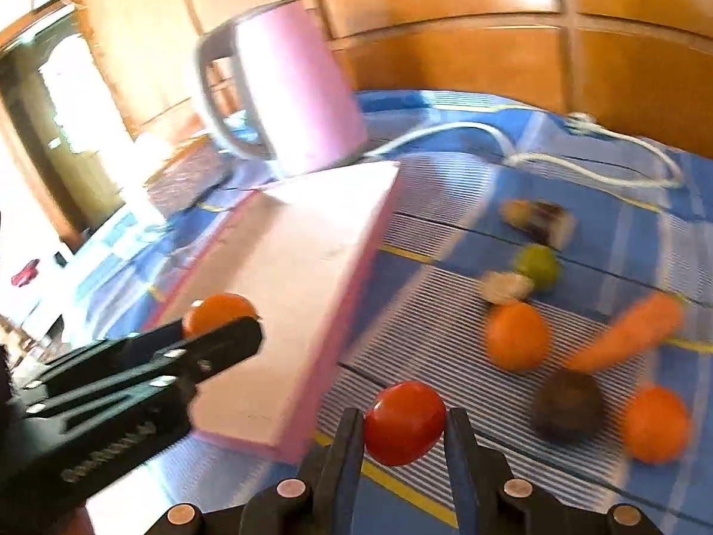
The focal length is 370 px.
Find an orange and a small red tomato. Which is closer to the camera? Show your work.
Orange: at (515, 330), depth ≈ 19.0 cm
Small red tomato: at (405, 419), depth ≈ 11.5 cm
Comparison: 11.5 < 19.0
Closer: small red tomato
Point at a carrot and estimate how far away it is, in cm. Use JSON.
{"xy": [648, 321], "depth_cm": 17.9}
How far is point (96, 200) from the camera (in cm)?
277.8
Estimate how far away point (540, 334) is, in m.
0.190
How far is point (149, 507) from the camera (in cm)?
19.1
